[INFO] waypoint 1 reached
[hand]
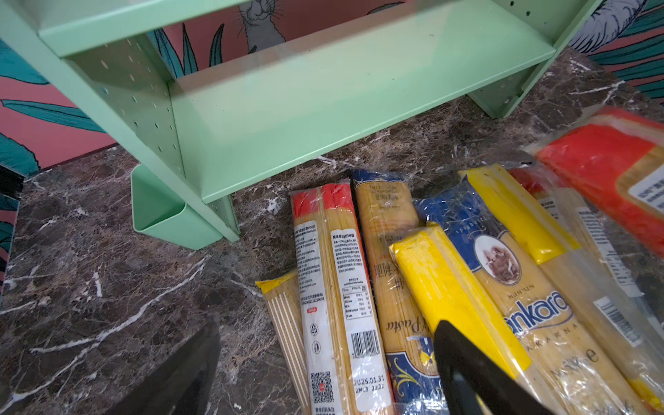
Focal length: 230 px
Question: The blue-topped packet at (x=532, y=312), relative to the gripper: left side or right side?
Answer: Looks like right.

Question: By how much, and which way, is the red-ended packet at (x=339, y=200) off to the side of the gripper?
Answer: Best guess: 2.2 centimetres to the right.

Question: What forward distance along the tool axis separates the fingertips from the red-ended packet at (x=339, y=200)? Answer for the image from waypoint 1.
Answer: 21.0 centimetres from the fingertips.

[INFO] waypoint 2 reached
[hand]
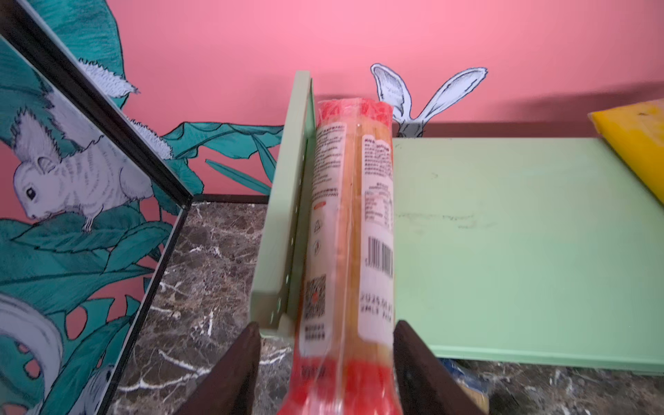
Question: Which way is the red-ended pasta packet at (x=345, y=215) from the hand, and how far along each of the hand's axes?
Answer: Estimate: 1.7 centimetres to the right, 0.1 centimetres up and 8.9 centimetres forward.

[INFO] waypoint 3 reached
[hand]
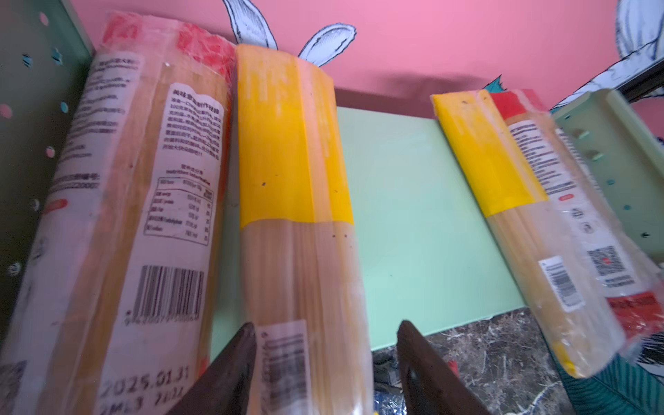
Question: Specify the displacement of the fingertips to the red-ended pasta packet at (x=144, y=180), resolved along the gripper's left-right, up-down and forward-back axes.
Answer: You'd move 8.5 centimetres to the left, 4.6 centimetres up and 4.3 centimetres forward.

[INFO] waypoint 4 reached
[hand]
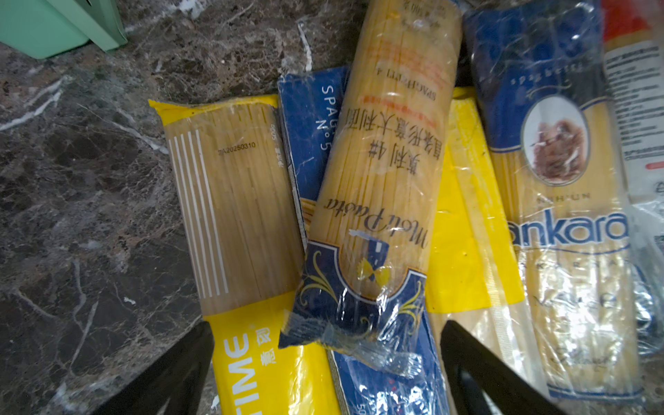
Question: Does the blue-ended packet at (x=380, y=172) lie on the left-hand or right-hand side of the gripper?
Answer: Easy: right.

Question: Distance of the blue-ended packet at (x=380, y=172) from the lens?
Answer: Close to 14.1 centimetres.

